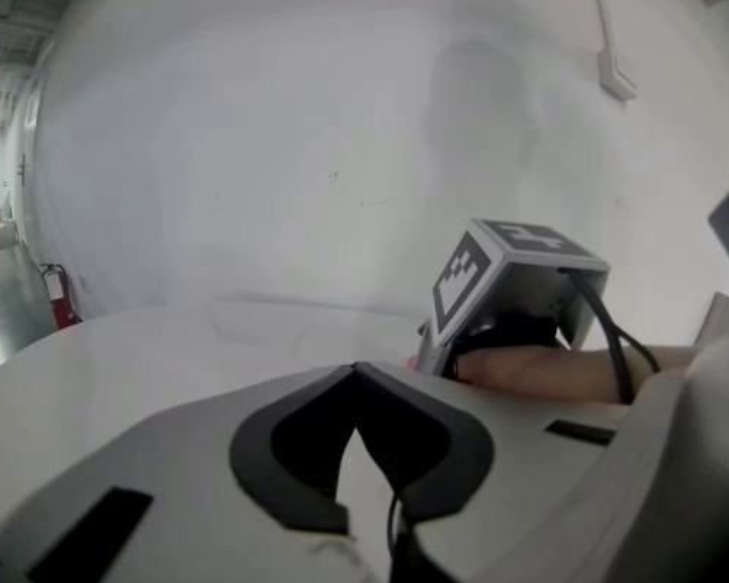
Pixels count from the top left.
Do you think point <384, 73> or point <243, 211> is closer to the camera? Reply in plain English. The closer one is point <384, 73>.
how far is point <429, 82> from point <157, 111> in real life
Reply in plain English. roughly 541 mm
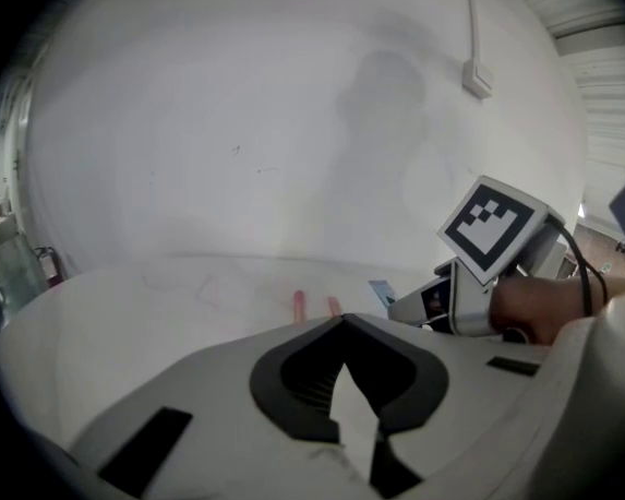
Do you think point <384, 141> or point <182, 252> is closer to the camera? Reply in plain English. The closer one is point <384, 141>.
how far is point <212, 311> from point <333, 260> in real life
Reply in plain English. roughly 269 mm
